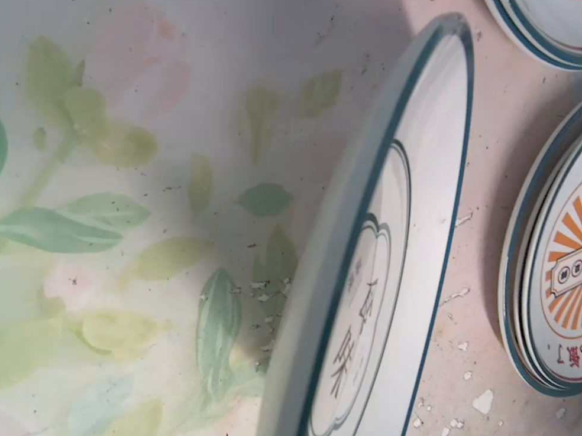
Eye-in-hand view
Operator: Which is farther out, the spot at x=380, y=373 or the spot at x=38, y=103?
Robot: The spot at x=380, y=373.
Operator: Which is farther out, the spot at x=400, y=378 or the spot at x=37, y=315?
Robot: The spot at x=400, y=378.
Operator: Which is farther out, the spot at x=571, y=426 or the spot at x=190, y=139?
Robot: The spot at x=571, y=426.
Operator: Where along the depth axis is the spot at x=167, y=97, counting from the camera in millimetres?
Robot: 164 mm.
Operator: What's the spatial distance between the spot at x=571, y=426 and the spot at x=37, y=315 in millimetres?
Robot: 421 mm.
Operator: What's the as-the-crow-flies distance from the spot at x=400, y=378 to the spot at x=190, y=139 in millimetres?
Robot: 141 mm.
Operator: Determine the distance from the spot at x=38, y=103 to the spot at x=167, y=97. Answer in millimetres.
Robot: 48 mm.
